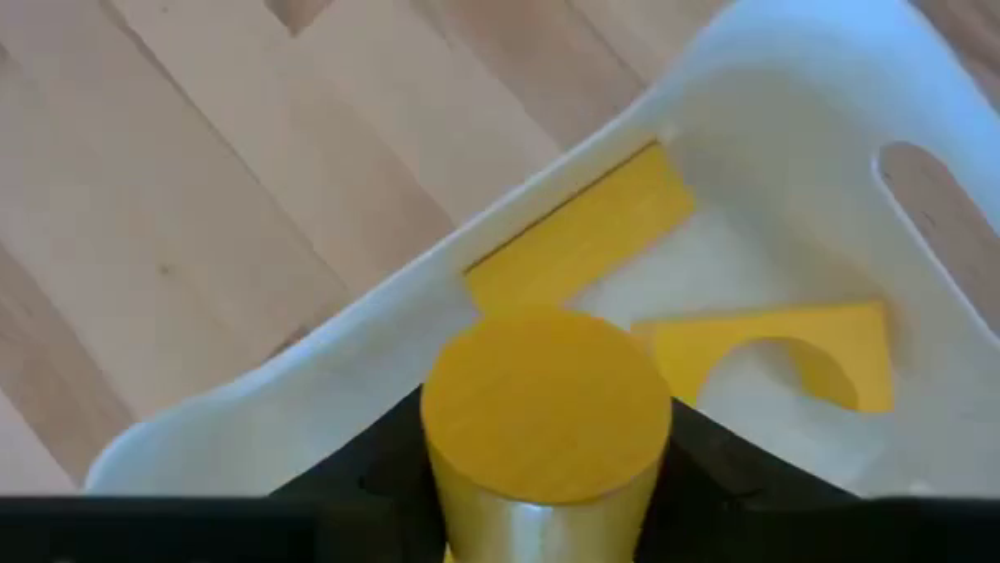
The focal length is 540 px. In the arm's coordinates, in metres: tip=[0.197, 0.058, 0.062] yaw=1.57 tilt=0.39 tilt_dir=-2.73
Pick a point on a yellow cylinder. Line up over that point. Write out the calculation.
Yellow cylinder: at (547, 395)
Spot straight below the gripper: (529, 390)
Offset right in the picture ≈ 0.005 m
Offset up in the picture ≈ 0.007 m
Picture right, in the arm's axes = (cos(yaw), sin(yaw)) = (cos(1.57), sin(1.57)) = (0.001, 1.000)
Picture up, in the arm's axes = (-sin(yaw), cos(yaw)) = (-1.000, 0.001)
Move = offset right × picture right + offset up × picture up = 0.005 × (0.001, 1.000) + 0.007 × (-1.000, 0.001) = (-0.007, 0.005) m
New position = tip + move = (0.197, 0.058) + (-0.007, 0.005) = (0.190, 0.063) m
Length of the move = √((-0.007)² + 0.005²) = 0.009 m
Already lined up (within 0.02 m)? 0.009 < 0.02, so yes
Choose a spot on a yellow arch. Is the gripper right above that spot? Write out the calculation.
Yellow arch: at (832, 335)
Spot straight below the gripper: (529, 390)
Offset right in the picture ≈ 0.085 m
Offset up in the picture ≈ 0.007 m
Picture right, in the arm's axes = (cos(yaw), sin(yaw)) = (cos(1.57), sin(1.57)) = (0.001, 1.000)
Picture up, in the arm's axes = (-sin(yaw), cos(yaw)) = (-1.000, 0.001)
Move = offset right × picture right + offset up × picture up = 0.085 × (0.001, 1.000) + 0.007 × (-1.000, 0.001) = (-0.007, 0.085) m
New position = tip + move = (0.197, 0.058) + (-0.007, 0.085) = (0.190, 0.143) m
Length of the move = √((-0.007)² + 0.085²) = 0.085 m
Lined up (within 0.02 m)? 0.085 ≥ 0.02, so no
